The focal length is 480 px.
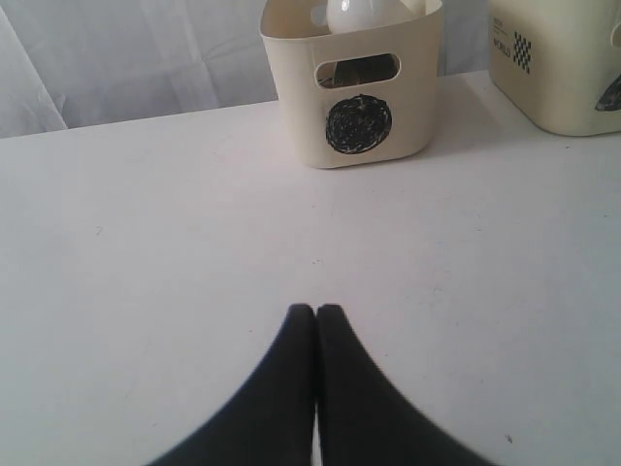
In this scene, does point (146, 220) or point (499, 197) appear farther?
point (146, 220)

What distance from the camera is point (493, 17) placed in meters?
0.571

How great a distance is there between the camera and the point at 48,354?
35.1 cm

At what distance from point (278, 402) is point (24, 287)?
0.428 meters

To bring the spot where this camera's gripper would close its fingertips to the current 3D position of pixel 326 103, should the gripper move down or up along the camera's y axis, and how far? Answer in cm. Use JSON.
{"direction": "up", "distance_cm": 13.5}

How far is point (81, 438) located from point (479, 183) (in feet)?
1.239

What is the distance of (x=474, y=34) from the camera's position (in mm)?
703

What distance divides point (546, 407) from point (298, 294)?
0.177 metres

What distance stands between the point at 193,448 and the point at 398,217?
1.245 ft

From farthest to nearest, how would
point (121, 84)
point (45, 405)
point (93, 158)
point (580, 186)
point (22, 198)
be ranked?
1. point (121, 84)
2. point (93, 158)
3. point (22, 198)
4. point (580, 186)
5. point (45, 405)

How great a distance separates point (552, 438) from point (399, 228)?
7.90 inches

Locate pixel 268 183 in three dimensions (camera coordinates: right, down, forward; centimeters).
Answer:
(-4.4, -3.1, 51.4)

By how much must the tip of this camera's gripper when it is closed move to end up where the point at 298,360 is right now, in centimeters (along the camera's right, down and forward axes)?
(-0.4, -0.4, -3.1)

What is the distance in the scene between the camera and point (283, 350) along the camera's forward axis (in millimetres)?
91

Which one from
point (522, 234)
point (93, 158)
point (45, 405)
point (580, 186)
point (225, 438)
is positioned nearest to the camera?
point (225, 438)

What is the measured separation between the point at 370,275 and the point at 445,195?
12.7 centimetres

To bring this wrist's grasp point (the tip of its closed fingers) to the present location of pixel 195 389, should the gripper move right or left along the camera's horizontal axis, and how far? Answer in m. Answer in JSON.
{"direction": "left", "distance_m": 0.074}

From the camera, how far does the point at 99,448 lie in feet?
0.924

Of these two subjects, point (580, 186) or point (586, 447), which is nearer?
point (586, 447)

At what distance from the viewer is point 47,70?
2.476ft

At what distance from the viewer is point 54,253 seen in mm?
462

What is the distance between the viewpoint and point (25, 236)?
1.632 feet

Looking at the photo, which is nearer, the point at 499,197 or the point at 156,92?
the point at 499,197

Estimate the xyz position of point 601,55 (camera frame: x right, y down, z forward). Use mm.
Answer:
(255, -136, 422)

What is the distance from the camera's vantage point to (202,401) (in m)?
0.298

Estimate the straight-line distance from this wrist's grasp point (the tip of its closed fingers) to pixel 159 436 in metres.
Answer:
0.211

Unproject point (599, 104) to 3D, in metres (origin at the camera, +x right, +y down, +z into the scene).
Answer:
(0.271, -0.100, 0.452)
